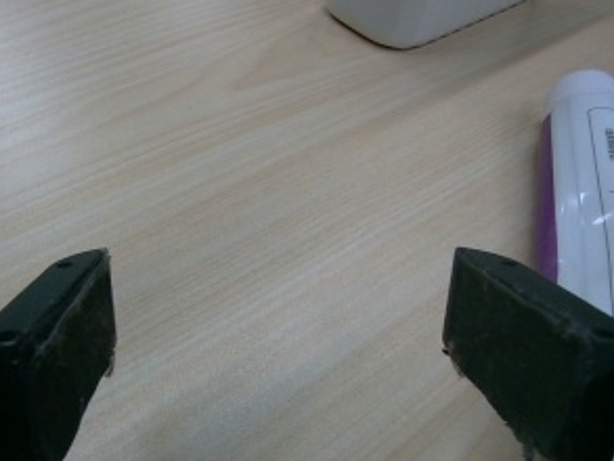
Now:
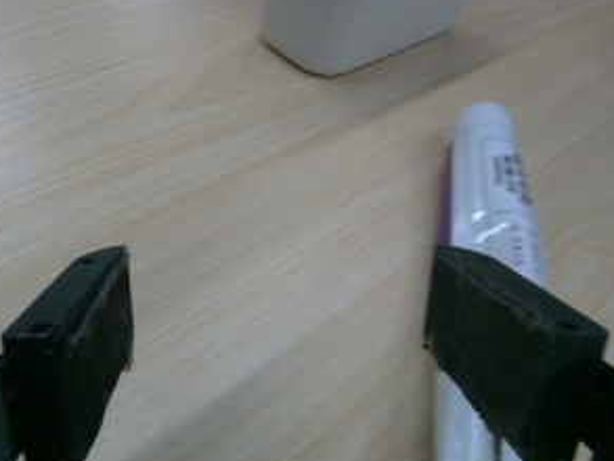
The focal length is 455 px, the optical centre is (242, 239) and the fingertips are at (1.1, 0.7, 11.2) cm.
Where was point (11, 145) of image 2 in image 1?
[76, 125]
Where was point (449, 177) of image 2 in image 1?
[549, 153]
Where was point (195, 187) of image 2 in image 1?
[266, 166]
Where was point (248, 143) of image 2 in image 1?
[319, 120]
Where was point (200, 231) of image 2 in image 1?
[272, 212]
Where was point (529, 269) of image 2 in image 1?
out of view
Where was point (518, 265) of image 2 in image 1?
out of view
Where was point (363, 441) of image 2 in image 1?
[461, 441]
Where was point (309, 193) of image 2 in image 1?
[388, 173]
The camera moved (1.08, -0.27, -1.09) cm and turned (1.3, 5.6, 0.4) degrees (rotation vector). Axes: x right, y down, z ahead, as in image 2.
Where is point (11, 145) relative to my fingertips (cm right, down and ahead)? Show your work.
Match in image 1: (76, 125)
Lens distortion: small
Without the rotation = (76, 125) rotated by (-1.3, -5.6, -0.4) degrees = (24, 133)
Parallax in x = 24 − 11 = 13 px
Pixels from centre = 24 − 242 = -218 px
Depth = (focal length × move right − pixels from centre × move ahead) ÷ parallax = (455 × 1.08 − (-218) × (-1.09)) ÷ 13 = (491.4 − 237.62) ÷ 13 = 253.78 ÷ 13 = 19.5 cm
Right of the camera = (x − centre x) × depth ÷ focal length = (11 − 242) × 19.5 ÷ 455 = -9.9 cm
Down from the camera = (y − centre y) × depth ÷ focal length = (145 − 239) × 19.5 ÷ 455 = -4.0 cm
From the fingertips = (right, down, depth) − fingertips = (-9.9, -4.0, 19.5) − (1.1, 0.7, 11.2) = (-11.0, -4.7, 8.3) cm
Between the fingers? no
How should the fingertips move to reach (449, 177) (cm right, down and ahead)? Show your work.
Match in image 1: (549, 153)
Lens distortion: small
Without the rotation = (549, 153) rotated by (-1.3, -5.6, -0.4) degrees = (487, 166)
Parallax in x = 487 − 449 = 38 px
Pixels from centre = 487 − 242 = 245 px
Depth = (focal length × move right − pixels from centre × move ahead) ÷ parallax = (455 × 1.08 − 245 × (-1.09)) ÷ 38 = (491.4 − (-267.05)) ÷ 38 = 758.45 ÷ 38 = 20.0 cm
Right of the camera = (x − centre x) × depth ÷ focal length = (449 − 242) × 20.0 ÷ 455 = 9.1 cm
Down from the camera = (y − centre y) × depth ÷ focal length = (177 − 239) × 20.0 ÷ 455 = -2.7 cm
From the fingertips = (right, down, depth) − fingertips = (9.1, -2.7, 20.0) − (1.1, 0.7, 11.2) = (8.0, -3.4, 8.8) cm
Between the fingers? no
